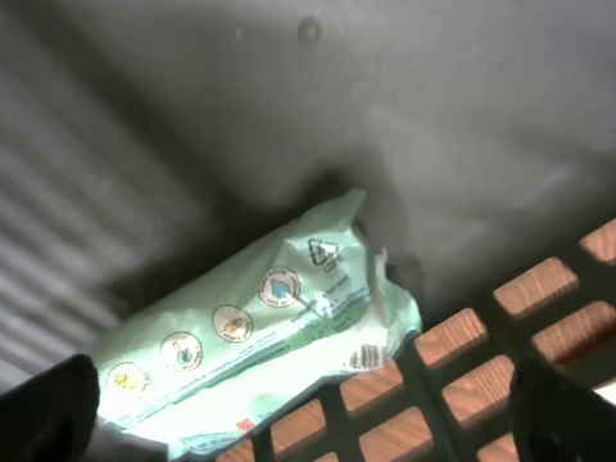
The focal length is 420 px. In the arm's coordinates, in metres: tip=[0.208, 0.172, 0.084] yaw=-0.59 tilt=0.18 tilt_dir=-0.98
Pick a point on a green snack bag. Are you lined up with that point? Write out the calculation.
Green snack bag: at (295, 316)
Going straight down, the gripper lands at: (277, 284)
Gap right in the picture ≈ 0.005 m
Gap up in the picture ≈ -0.009 m
Picture right, in the arm's axes = (cos(yaw), sin(yaw)) = (cos(-0.59), sin(-0.59)) = (0.831, -0.556)
Picture up, in the arm's axes = (-sin(yaw), cos(yaw)) = (0.556, 0.831)
Move = gap right · picture right + gap up · picture up = 0.005 · (0.831, -0.556) + (-0.009) · (0.556, 0.831) = (-0.001, -0.010) m
New position = tip + move = (0.208, 0.172) + (-0.001, -0.010) = (0.207, 0.162) m
Length of the move = √((-0.001)² + (-0.010)²) = 0.010 m
Lined up (within 0.02 m)? 0.010 < 0.02, so yes
